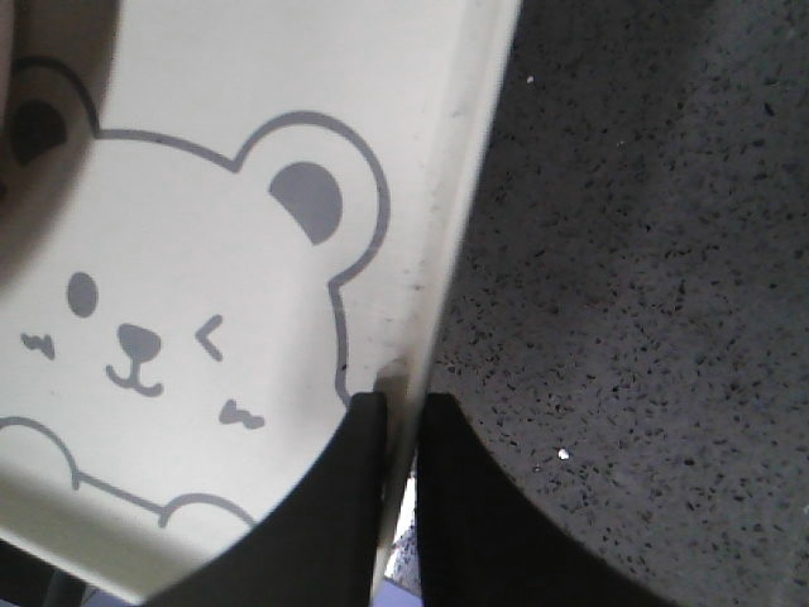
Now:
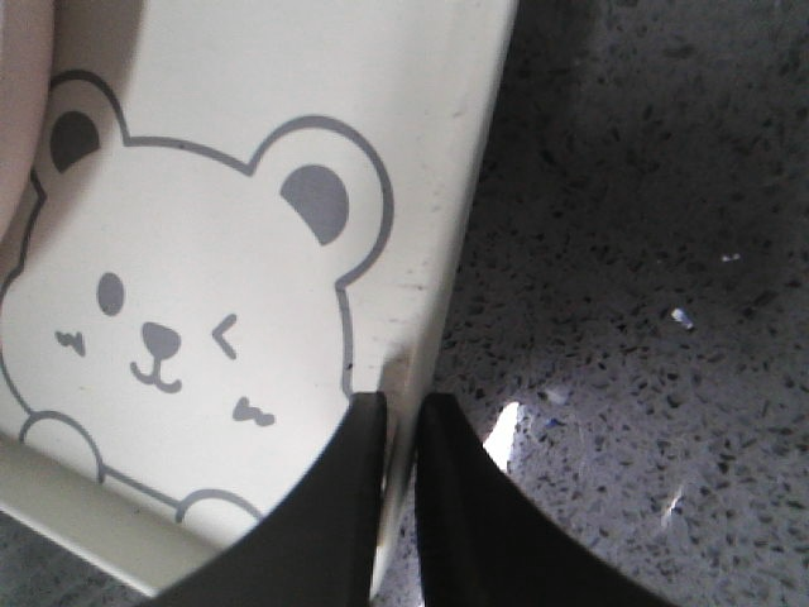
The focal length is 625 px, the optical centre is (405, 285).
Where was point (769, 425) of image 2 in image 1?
[709, 73]
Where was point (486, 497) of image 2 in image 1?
on the gripper
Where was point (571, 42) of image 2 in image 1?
out of view
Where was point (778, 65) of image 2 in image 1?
out of view
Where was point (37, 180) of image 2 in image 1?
out of view
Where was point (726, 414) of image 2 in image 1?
[685, 69]
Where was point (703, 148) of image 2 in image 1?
out of view
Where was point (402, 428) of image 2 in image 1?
moved
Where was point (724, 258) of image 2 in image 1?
out of view
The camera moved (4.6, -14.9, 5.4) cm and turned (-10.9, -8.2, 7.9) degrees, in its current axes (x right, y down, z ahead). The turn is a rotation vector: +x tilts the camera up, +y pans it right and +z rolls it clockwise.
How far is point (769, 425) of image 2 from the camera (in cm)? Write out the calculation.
Same point in image 1: (709, 73)
Lens distortion: small
With the camera's turn undone = (709, 73) rotated by (10.9, 8.2, -7.9) degrees = (819, -154)
Shift in y = -154 - 425 = -579 px
Pixels from centre = -154 - 285 = -439 px
Depth = (focal length * move down - pixels from centre * move ahead) / shift = (625 * (-14.9) - (-439) * 5.4) / (-579) = (-9312.5 - (-2370.6)) / (-579) = -6941.9 / (-579) = 12.0 cm
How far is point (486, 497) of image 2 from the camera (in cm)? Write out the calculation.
Same point in image 1: it moves with the camera, so can't triangulate
Depth by eye ≈ 8.1 cm
